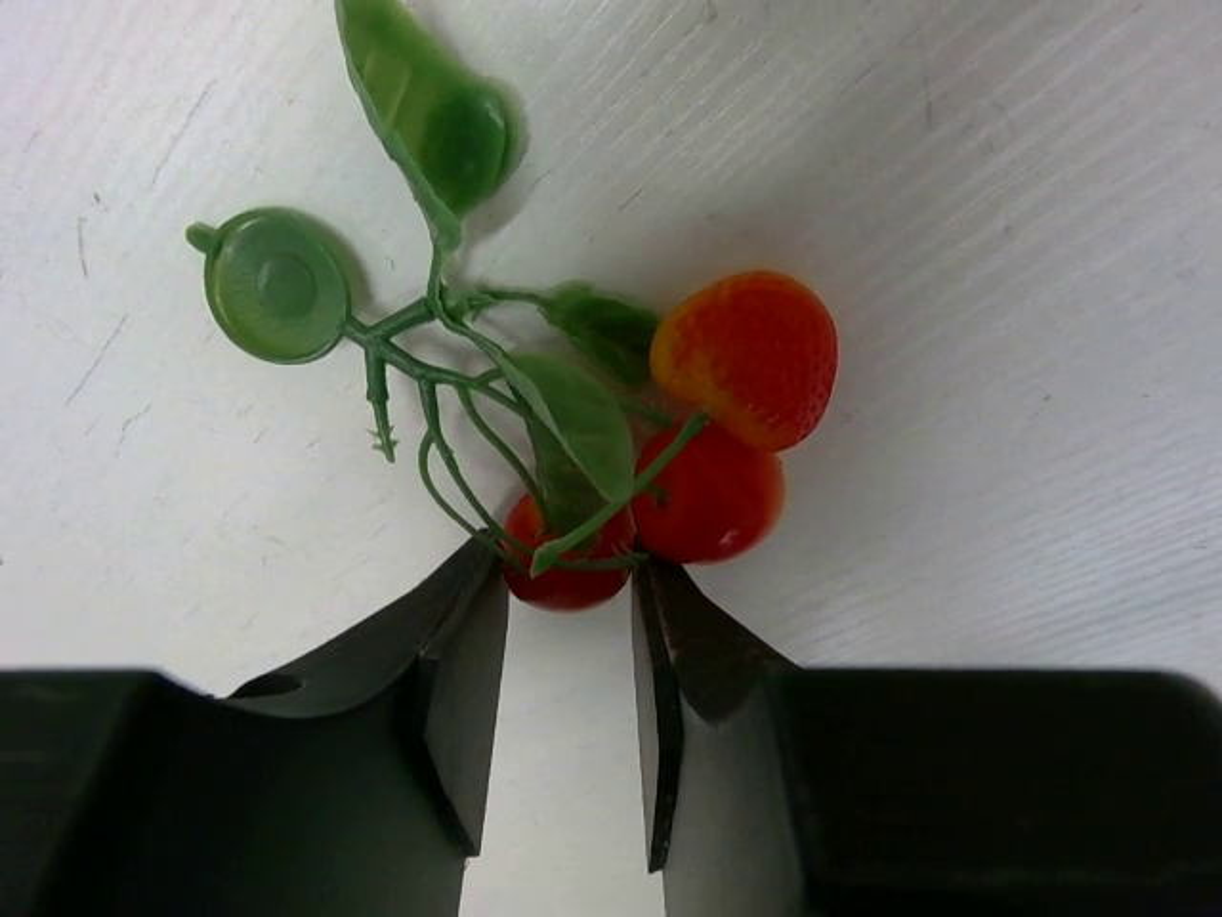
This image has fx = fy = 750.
Let me know whether the fake fruit seen at (711,507) exceeds 2 in in width.
A: Yes
B: No
=> B
Teleop here, how wide is the orange-red fruit seen at (745,352) so I can set the jaws?
A: 0.6 in
B: 0.4 in
C: 0.3 in
D: 1.0 in
=> D
How far is it from the fake fruit seen at (711,507) over to the orange-red fruit seen at (745,352)?
A: 0.6 in
B: 1.1 in
=> B
What is the distance between the camera and the orange-red fruit seen at (745,352)?
A: 4.1 in
B: 2.3 in
C: 0.8 in
D: 1.3 in
=> A
depth from camera for the round green disc
A: 4.5 in
B: 8.8 in
=> A
Tell me how far into the scene the fake fruit seen at (711,507) sits, measured from the camera.
A: 2.2 in
B: 4.7 in
=> B
